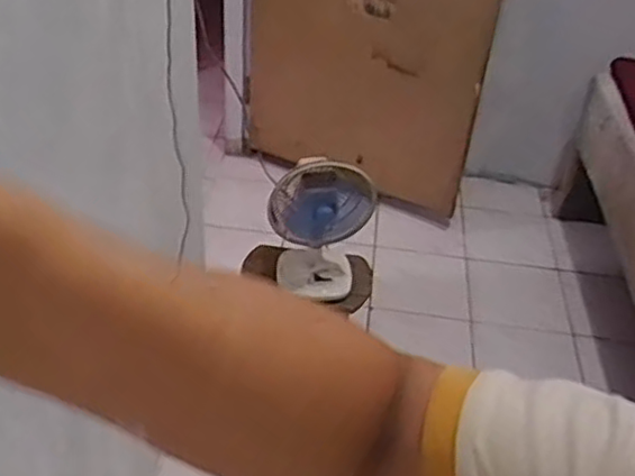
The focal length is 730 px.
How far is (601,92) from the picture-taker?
6.946 feet

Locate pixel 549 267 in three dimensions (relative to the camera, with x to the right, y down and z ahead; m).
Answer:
(0.743, 0.096, 2.352)

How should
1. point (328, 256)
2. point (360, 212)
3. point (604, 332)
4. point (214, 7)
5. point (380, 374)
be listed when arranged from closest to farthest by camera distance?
point (380, 374)
point (360, 212)
point (328, 256)
point (604, 332)
point (214, 7)

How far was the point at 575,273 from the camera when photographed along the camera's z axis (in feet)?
7.612

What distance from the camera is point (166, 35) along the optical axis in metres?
1.236

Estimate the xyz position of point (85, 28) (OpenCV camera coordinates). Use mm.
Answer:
(-315, -285, 998)

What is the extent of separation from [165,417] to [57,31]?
745 millimetres

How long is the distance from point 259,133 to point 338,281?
1.256 metres

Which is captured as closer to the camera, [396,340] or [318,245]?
[318,245]

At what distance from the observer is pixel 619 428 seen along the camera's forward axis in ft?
0.962

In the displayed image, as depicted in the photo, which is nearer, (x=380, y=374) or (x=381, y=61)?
(x=380, y=374)

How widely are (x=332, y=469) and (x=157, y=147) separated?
1.053m

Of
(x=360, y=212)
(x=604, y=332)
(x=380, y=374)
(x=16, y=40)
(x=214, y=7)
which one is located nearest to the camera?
(x=380, y=374)

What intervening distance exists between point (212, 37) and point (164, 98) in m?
1.396

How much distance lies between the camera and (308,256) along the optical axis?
165.2 centimetres

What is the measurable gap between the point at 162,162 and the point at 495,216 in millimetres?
1547

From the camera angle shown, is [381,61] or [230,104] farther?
[230,104]

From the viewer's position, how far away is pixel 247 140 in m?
2.784

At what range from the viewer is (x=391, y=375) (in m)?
0.346

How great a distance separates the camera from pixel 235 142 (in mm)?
2792

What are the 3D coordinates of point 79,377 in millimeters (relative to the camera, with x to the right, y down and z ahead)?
(-91, 53, 280)

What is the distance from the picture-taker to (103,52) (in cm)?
106.5

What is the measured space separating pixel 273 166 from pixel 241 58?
0.448 meters
